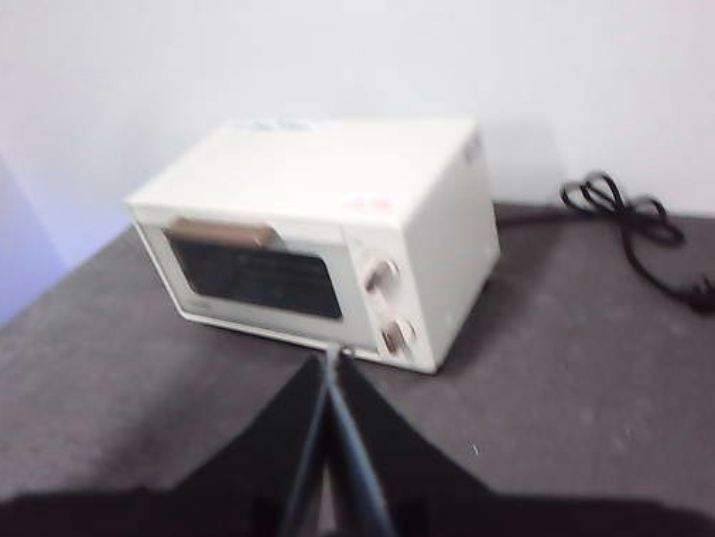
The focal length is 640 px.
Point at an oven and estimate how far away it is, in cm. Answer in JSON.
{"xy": [320, 235], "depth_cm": 59.5}
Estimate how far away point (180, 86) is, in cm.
105.4
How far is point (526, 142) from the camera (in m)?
0.81
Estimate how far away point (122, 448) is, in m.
0.69
